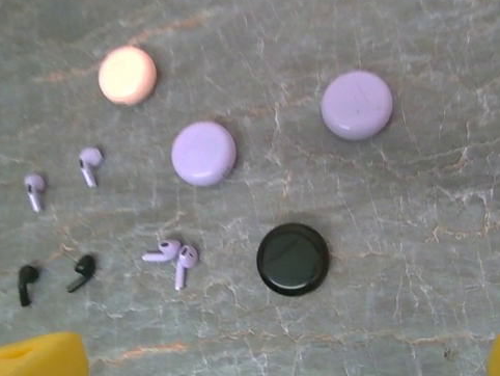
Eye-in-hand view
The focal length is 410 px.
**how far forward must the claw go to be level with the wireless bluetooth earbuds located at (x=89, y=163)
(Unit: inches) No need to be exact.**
Around 10 inches forward.

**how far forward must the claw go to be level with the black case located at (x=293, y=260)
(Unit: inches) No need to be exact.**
Around 6 inches forward.

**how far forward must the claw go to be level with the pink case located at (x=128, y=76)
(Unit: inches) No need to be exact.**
Around 11 inches forward.

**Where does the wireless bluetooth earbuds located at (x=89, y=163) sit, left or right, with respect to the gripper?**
Left, as far as I can tell.

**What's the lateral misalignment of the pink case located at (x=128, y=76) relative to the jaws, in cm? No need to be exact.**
From here, 13 centimeters left.

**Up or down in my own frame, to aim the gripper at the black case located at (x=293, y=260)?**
Move down.

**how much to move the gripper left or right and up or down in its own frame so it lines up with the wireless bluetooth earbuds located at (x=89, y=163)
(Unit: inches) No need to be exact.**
It's 6 inches left and 2 inches down.

